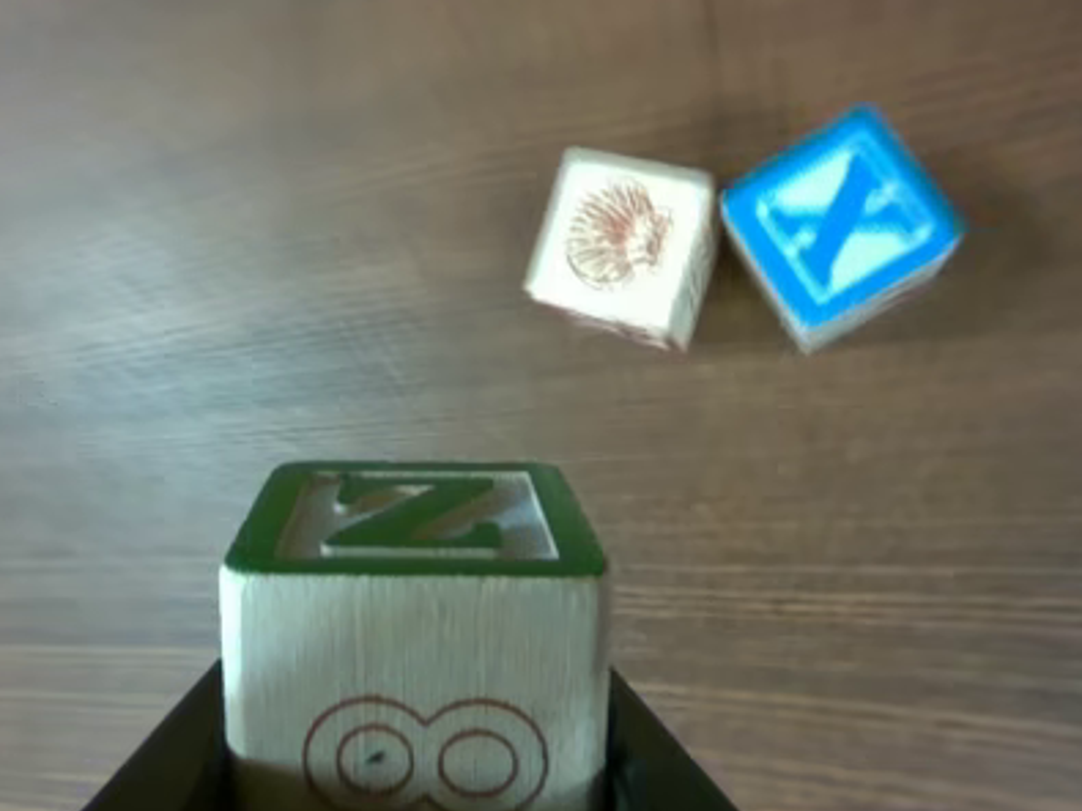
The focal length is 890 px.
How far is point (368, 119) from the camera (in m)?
0.236
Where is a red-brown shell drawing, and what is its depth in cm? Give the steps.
Pixel: (620, 234)
Opposite edges: (568, 262), (659, 211)
Size in pixels = √((659 − 568)² + (262 − 211)²) = 104 px
Physical size ≈ 2.0 cm
Distance = focal length × physical size ÷ size in pixels = 890 × 2.0 ÷ 104 = 17.1 cm
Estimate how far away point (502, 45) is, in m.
0.223
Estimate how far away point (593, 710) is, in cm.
7.4
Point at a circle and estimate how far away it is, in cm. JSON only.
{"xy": [368, 776], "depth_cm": 7.5}
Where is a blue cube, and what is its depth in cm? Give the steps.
Pixel: (839, 220)
Opposite edges: (793, 149), (889, 299)
Size in pixels = √((889 − 793)² + (299 − 149)²) = 178 px
Physical size ≈ 3.2 cm
Distance = focal length × physical size ÷ size in pixels = 890 × 3.2 ÷ 178 = 16.0 cm
